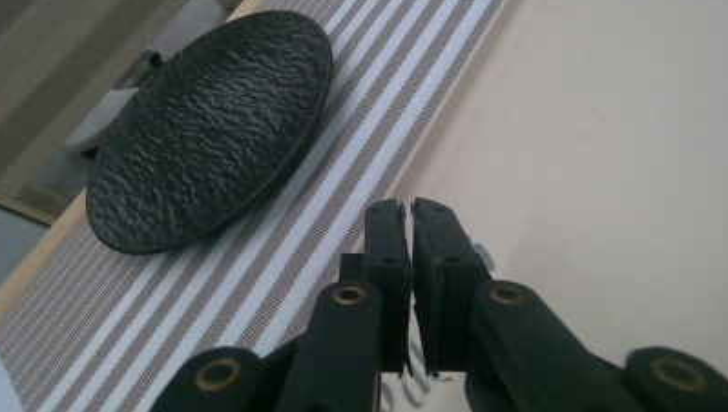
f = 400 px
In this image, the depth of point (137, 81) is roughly 181.3 cm.
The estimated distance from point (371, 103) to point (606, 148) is 13.2 cm.
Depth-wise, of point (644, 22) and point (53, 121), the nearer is point (644, 22).
